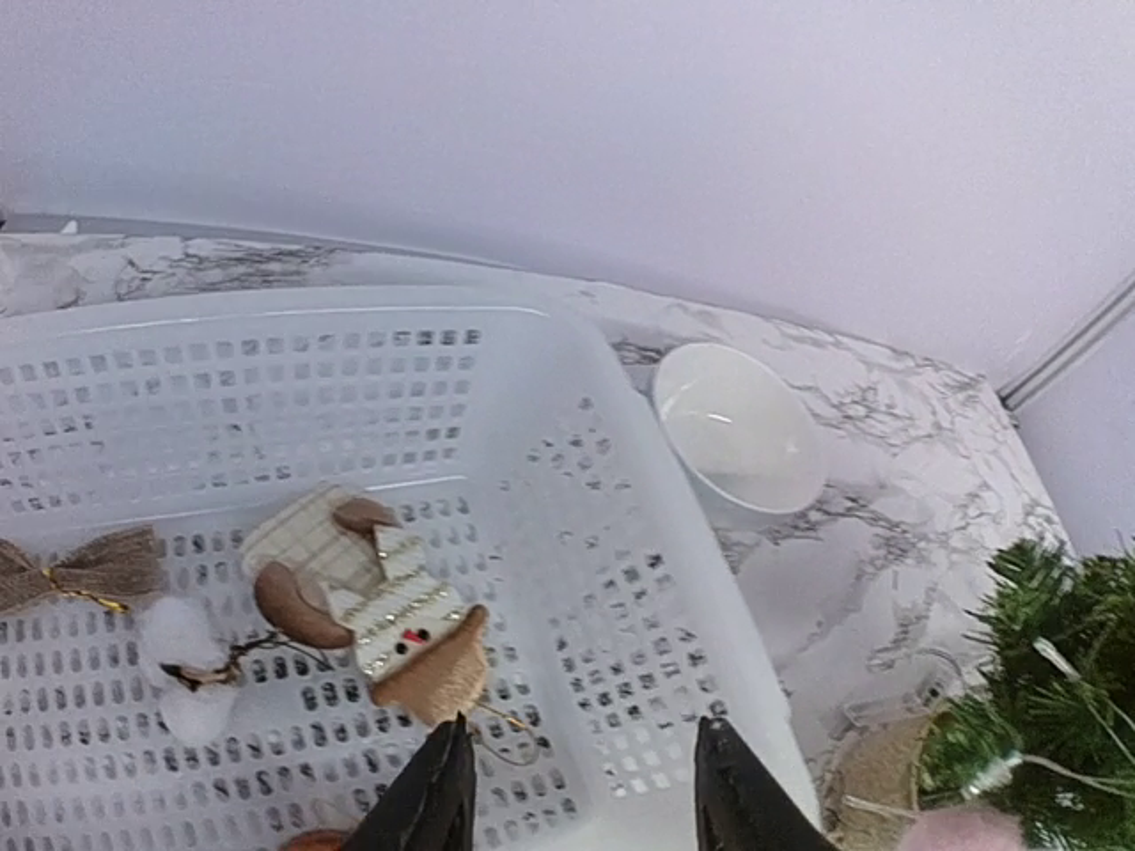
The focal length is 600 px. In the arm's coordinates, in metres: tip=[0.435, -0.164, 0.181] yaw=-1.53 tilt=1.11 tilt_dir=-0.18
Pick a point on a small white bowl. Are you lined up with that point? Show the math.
Small white bowl: pixel (738, 426)
Where the gripper would land if it went straight down: (428, 783)
Gap right in the picture ~ 0.167 m
Gap up in the picture ~ 0.213 m
Picture right, in the arm's axes = (cos(yaw), sin(yaw)) = (cos(-1.53), sin(-1.53)) = (0.041, -0.999)
Picture up, in the arm's axes = (-sin(yaw), cos(yaw)) = (0.999, 0.041)
Move = gap right * picture right + gap up * picture up = 0.167 * (0.041, -0.999) + 0.213 * (0.999, 0.041) = (0.220, -0.158) m
New position = tip + move = (0.435, -0.164) + (0.220, -0.158) = (0.655, -0.322) m
Distance to move = sqrt(0.220**2 + (-0.158)**2) = 0.271 m
Lined up (within 0.02 m)? 0.271 >= 0.02, so no
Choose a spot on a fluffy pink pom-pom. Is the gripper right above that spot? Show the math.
Fluffy pink pom-pom: pixel (960, 828)
Where the gripper would land if it went straight down: (428, 783)
Gap right in the picture ~ 0.177 m
Gap up in the picture ~ -0.038 m
Picture right, in the arm's axes = (cos(yaw), sin(yaw)) = (cos(-1.53), sin(-1.53)) = (0.041, -0.999)
Picture up, in the arm's axes = (-sin(yaw), cos(yaw)) = (0.999, 0.041)
Move = gap right * picture right + gap up * picture up = 0.177 * (0.041, -0.999) + (-0.038) * (0.999, 0.041) = (-0.031, -0.178) m
New position = tip + move = (0.435, -0.164) + (-0.031, -0.178) = (0.404, -0.342) m
Distance to move = sqrt((-0.031)**2 + (-0.178)**2) = 0.181 m
Lined up (within 0.02 m)? 0.181 >= 0.02, so no
